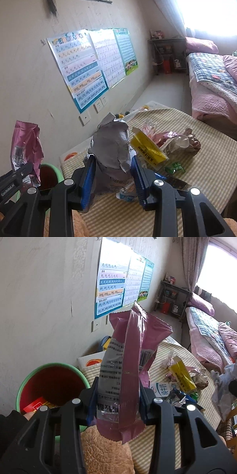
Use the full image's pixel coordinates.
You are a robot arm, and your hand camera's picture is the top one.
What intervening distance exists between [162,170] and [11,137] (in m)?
0.679

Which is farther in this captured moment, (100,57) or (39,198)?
(100,57)

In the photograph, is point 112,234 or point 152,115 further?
point 152,115

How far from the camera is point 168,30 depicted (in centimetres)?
192.9

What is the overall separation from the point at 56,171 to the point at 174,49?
105.22 inches

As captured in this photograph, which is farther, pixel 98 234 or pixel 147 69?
pixel 147 69

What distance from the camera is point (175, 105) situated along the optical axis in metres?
1.349

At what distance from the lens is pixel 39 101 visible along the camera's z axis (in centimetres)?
59.3

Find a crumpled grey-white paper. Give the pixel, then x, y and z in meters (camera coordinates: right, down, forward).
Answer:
[113, 147], at (-0.005, 0.028, 0.114)

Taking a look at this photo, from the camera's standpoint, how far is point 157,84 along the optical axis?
1.925m

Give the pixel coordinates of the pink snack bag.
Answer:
[26,145]

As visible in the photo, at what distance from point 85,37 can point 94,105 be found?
561mm

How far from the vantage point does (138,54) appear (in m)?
1.634

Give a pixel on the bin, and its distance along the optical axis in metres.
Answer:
[52,174], 0.406 metres

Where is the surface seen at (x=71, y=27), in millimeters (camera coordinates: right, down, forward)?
(-326, -667, 674)

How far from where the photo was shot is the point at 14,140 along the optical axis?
0.525 feet

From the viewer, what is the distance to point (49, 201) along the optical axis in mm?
56

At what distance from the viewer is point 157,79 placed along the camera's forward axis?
6.843 feet

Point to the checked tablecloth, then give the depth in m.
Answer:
(204, 170), 0.267 m

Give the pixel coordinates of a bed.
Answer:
[224,83]

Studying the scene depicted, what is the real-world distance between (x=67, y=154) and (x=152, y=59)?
7.423 feet

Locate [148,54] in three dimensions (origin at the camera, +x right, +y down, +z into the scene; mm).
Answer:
(534, -1150, 1967)
